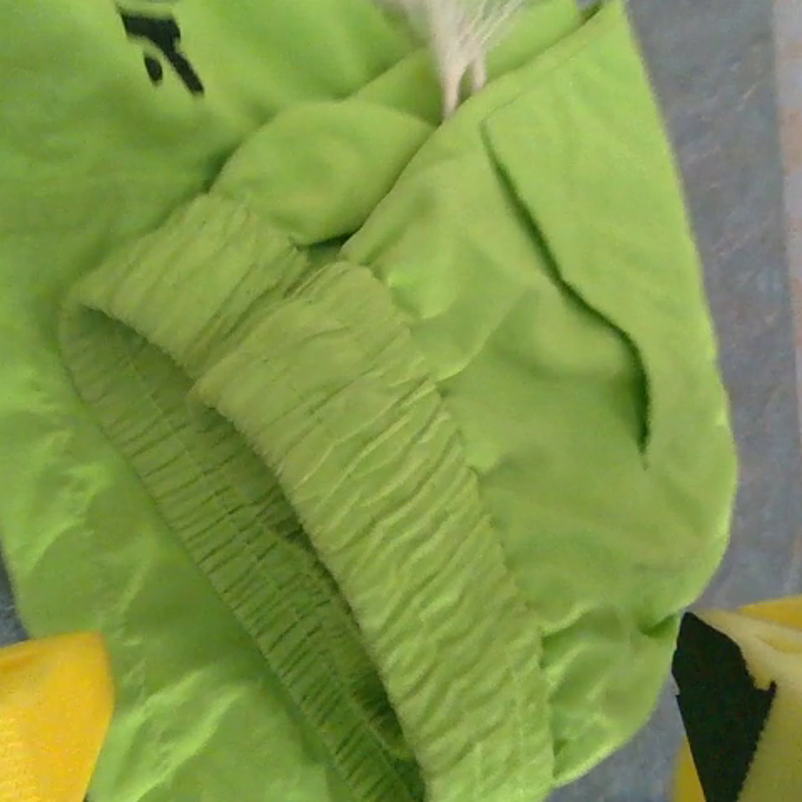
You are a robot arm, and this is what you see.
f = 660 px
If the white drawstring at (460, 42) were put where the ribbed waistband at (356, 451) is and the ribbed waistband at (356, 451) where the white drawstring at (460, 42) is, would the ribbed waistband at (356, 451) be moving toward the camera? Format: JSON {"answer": "no"}
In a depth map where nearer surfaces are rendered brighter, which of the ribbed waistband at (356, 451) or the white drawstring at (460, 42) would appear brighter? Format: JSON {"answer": "the ribbed waistband"}
